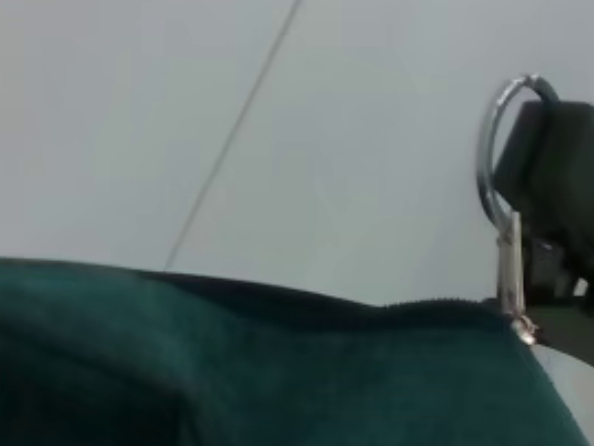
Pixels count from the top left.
For this image, determine the depth of the point at (104,232). (Unit: millimeters) -> 602 mm
Say how far the point at (416,93) is from the point at (433,250). (Unit: millimeters) -> 140 mm
Along the viewing direction, how far away is the point at (228,40)? (Unit: millimeters) -> 617 mm
I need the actual distance from the point at (228,40) to the point at (104,232), not the on-screen one. (Unit: millimeters) -> 104 mm
Do you think the point at (433,250) or the point at (319,246) is closer to the camera? -> the point at (319,246)
Tell me how far it is between the point at (319,246) and the point at (173,219). (Unit: millimeters) -> 142 mm
Can you tell how far the point at (400,65) is from the camera? (Unit: millimeters) -> 750 mm
the point at (173,219) or the point at (416,93) nearer to camera -> the point at (173,219)
